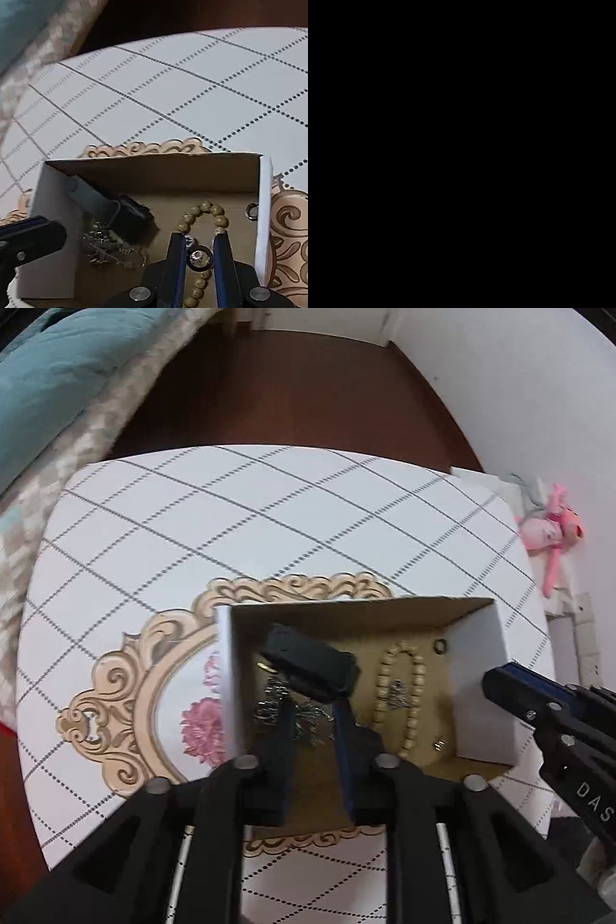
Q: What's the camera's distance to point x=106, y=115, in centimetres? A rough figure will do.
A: The depth is 31 cm.
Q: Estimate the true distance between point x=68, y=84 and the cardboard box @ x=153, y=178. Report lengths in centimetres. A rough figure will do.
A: Approximately 24 cm.
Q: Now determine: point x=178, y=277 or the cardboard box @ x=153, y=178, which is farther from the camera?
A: Farther: the cardboard box @ x=153, y=178
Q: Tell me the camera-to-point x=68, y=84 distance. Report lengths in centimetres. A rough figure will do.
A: Its depth is about 37 cm.
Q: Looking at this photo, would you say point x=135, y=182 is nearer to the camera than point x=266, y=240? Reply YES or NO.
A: NO
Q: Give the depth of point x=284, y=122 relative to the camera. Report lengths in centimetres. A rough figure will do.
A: The camera is 21 cm from point x=284, y=122.
